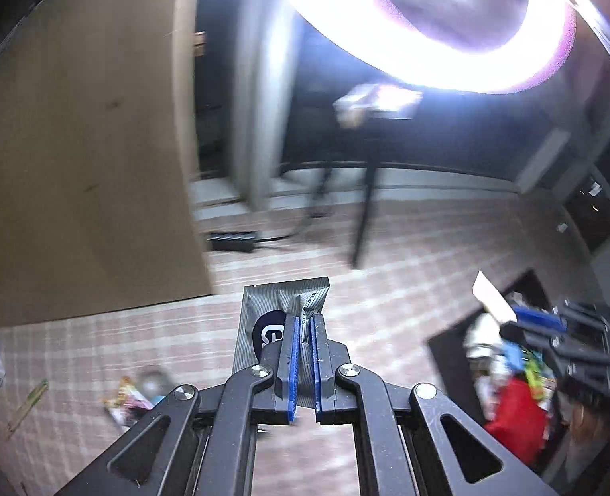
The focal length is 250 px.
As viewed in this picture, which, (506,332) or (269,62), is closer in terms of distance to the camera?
(506,332)

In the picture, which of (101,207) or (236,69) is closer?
(101,207)

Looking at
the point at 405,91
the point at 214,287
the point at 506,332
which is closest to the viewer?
the point at 506,332

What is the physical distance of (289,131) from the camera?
0.836 ft

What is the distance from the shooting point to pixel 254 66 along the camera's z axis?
18.8cm

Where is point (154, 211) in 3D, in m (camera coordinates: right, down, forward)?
(-0.124, -0.031, 0.173)

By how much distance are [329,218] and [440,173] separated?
0.907ft

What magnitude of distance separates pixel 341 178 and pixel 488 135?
0.357 meters

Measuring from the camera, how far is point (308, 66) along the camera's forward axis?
0.600 feet

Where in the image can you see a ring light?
[429, 47]

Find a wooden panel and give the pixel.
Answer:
[90, 167]

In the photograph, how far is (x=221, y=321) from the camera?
0.798ft

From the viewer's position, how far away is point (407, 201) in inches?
16.25

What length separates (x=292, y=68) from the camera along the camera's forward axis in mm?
184

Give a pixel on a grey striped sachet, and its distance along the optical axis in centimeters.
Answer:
[277, 307], 13.9 centimeters

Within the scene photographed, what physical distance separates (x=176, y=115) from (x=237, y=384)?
15.9cm

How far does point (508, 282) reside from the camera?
36.7cm

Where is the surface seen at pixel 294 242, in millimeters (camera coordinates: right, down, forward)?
(-14, -7, 318)

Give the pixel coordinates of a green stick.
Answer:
[29, 404]

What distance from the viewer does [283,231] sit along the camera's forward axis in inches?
12.80

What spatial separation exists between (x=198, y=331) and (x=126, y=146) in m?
0.191
